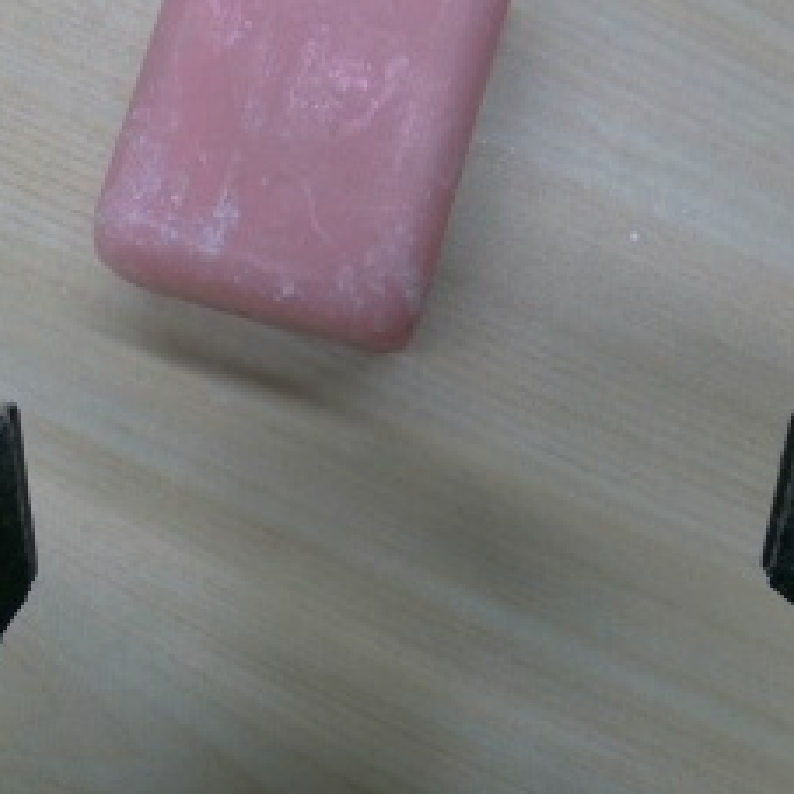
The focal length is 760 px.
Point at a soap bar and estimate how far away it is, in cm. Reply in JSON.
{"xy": [274, 211], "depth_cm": 11.3}
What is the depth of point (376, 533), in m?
0.141
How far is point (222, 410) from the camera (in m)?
0.142
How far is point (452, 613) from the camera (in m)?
0.140
